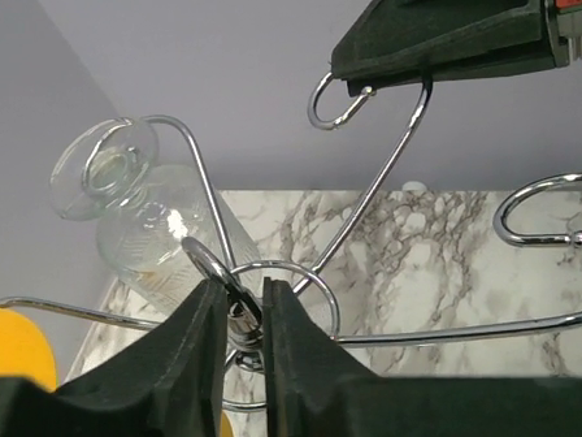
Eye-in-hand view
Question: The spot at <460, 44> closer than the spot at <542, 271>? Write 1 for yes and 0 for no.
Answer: 1

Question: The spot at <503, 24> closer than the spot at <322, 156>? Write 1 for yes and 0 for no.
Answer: 1

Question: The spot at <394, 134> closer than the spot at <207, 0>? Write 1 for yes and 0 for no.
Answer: 0

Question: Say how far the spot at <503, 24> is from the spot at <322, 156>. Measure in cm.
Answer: Approximately 47.1 cm.

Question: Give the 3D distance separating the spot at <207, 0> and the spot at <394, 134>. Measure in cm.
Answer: Approximately 24.5 cm.

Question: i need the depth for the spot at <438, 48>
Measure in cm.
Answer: Approximately 18.8 cm.

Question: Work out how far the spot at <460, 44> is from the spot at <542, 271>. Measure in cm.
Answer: Approximately 37.7 cm.

